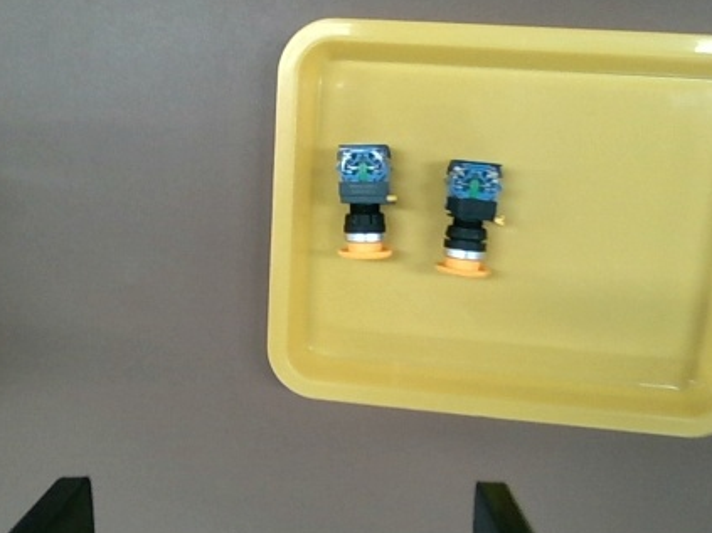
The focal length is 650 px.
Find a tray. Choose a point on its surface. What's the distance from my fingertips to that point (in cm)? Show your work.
Where the fingertips would meet: pixel (291, 498), depth ≈ 16.4 cm
Tray: pixel (645, 148), depth ≈ 43.8 cm
Ahead = object depth - fingertip depth = 43.8 - 16.4 = 27.4 cm
Right of the fingertips ≈ 22.1 cm
Down from the fingertips ≈ -13.6 cm
Distance = √(ahead² + right² + down²) = √(27.4² + 22.1² + (-13.6)²) = 37.7 cm
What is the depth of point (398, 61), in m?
0.45
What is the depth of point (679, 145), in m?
0.43
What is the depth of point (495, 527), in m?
0.13
